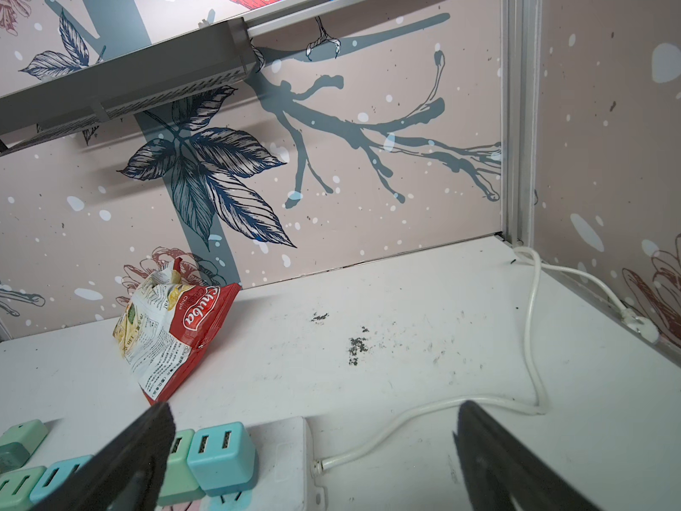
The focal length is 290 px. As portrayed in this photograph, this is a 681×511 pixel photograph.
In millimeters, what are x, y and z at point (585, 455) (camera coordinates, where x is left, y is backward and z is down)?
(-183, -238, 142)

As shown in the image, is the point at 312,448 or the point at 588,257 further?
the point at 588,257

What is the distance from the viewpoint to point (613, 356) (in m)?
0.31

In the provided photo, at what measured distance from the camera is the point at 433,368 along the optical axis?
1.083 feet

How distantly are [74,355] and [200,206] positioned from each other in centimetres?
34.8

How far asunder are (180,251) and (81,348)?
0.807 ft

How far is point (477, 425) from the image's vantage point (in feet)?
0.29

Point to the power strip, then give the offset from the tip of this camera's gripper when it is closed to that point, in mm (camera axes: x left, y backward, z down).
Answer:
(283, 446), offset (41, -151, 105)

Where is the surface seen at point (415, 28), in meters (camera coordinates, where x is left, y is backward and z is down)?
(-0.118, -0.471, -0.344)

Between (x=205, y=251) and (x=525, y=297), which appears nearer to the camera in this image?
(x=525, y=297)

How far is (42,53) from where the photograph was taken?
45.0 cm

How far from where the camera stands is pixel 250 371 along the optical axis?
14.80 inches

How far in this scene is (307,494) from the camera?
0.21 meters

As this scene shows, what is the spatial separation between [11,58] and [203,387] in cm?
64.0

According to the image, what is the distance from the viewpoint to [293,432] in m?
0.26

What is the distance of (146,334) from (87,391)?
10.5cm

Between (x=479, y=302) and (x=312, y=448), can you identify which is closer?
(x=312, y=448)

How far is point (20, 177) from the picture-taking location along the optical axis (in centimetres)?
52.0
